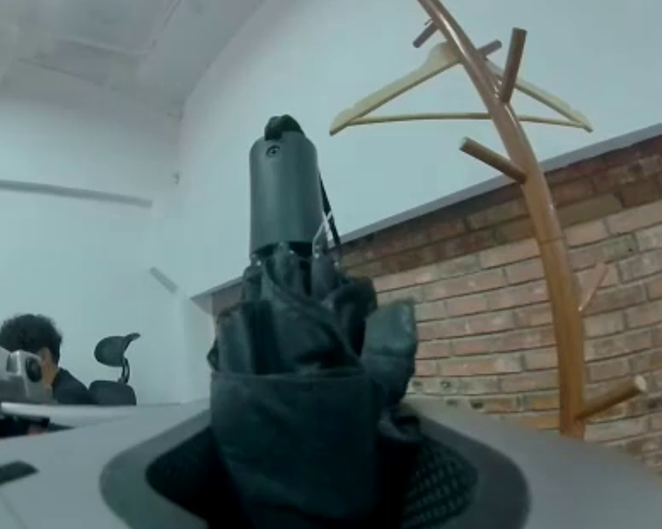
[request] does the camera sit more than 4.3 centimeters from the spot at (302, 314)
[reply] yep
[request] Estimate the camera's range to the spot at (152, 98). I need it in cm.
[reply] 168.4 centimeters
[request] Distance from the spot at (156, 231) to the spot at (389, 145), in cm?
[reply] 159.2 centimeters
[request] I wonder if the spot at (396, 279) is further away from the camera than the spot at (389, 145).
[reply] yep
[request] Can you tell me which is farther away, the spot at (350, 43) or the spot at (156, 231)?
[reply] the spot at (156, 231)
[request] From the camera, how far is the spot at (171, 188), in cm?
[reply] 167.4 centimeters
